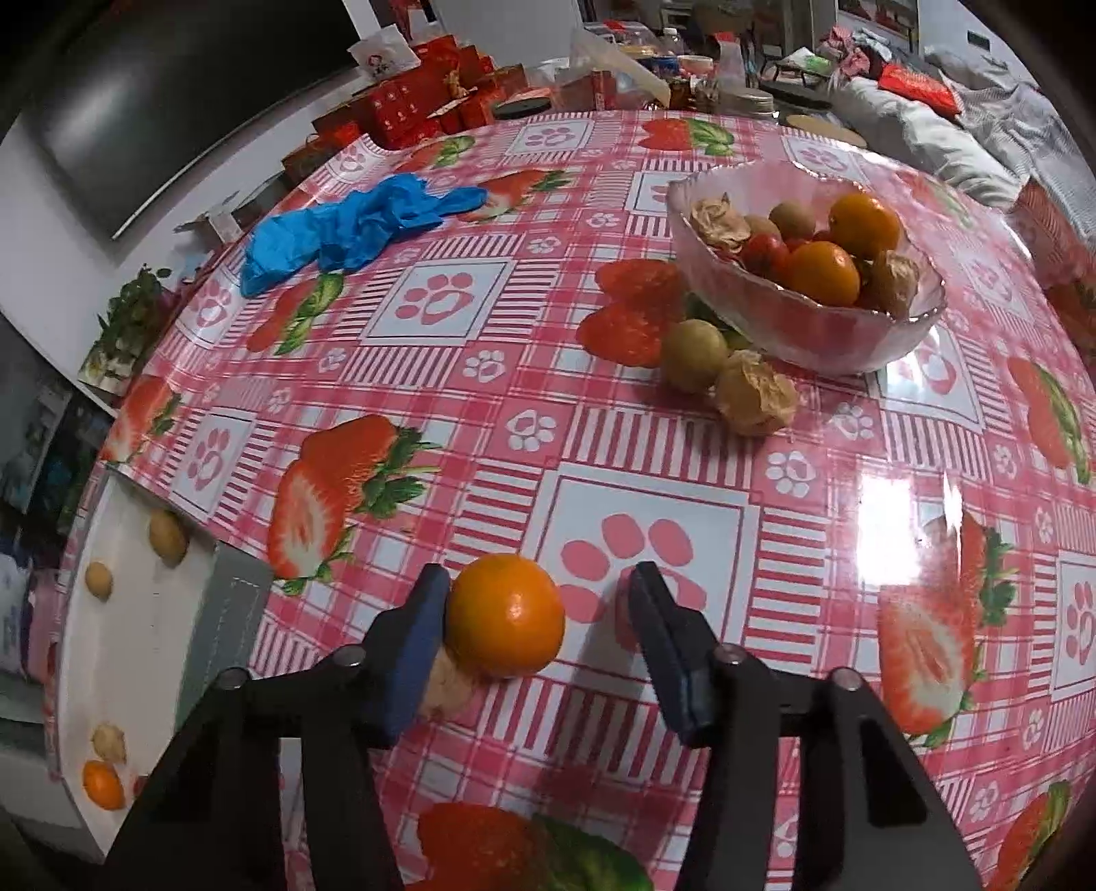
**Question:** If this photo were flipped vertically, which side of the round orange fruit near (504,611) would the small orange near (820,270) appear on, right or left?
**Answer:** right

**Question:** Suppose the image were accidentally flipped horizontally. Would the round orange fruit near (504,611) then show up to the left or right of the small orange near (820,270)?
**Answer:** right

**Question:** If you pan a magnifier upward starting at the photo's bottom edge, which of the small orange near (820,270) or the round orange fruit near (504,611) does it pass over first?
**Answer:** the round orange fruit

